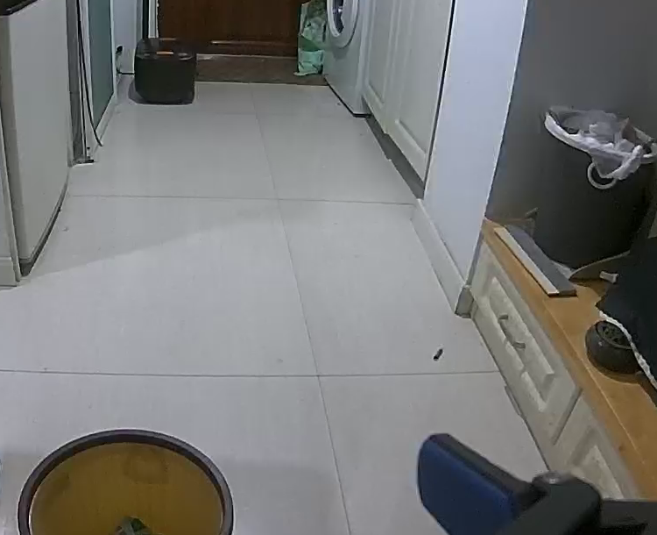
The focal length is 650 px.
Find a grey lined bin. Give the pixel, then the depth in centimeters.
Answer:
(592, 178), 118.3 centimeters

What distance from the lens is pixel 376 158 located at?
7.679ft

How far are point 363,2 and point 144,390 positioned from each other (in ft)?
6.184

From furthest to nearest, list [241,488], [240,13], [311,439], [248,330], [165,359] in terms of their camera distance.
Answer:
1. [240,13]
2. [248,330]
3. [165,359]
4. [311,439]
5. [241,488]

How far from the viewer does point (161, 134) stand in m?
2.321

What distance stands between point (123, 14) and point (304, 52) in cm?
91.2

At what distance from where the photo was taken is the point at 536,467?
1173 mm

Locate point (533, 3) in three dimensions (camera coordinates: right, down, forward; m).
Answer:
(0.427, -0.522, 1.195)

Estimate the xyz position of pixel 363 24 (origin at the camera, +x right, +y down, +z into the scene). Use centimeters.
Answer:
(16.5, -96.6, 250.1)

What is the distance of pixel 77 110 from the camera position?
1918 mm

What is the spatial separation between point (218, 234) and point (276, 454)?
78.7 cm

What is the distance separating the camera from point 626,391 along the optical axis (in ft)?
3.248

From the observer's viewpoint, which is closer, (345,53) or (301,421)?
(301,421)

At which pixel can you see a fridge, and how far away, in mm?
[27,21], 1282 mm

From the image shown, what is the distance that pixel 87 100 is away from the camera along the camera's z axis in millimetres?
1936

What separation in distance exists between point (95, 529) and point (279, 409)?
0.475 metres

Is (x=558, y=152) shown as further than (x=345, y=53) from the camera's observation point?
No

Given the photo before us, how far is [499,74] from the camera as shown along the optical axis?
4.439ft

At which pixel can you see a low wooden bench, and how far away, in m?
(597, 380), 1.012 m

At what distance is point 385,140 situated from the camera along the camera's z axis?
2.451 m
